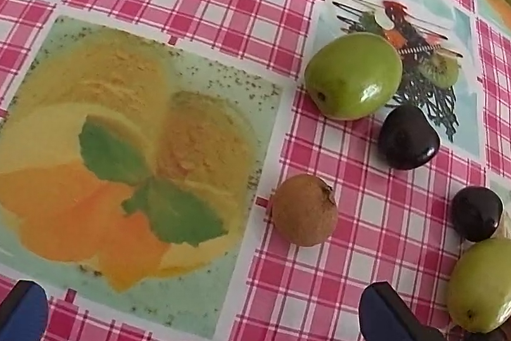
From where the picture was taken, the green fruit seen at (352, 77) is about 15 cm away.
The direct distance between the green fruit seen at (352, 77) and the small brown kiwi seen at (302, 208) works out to 6 cm.
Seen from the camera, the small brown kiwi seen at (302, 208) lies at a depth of 14 cm.
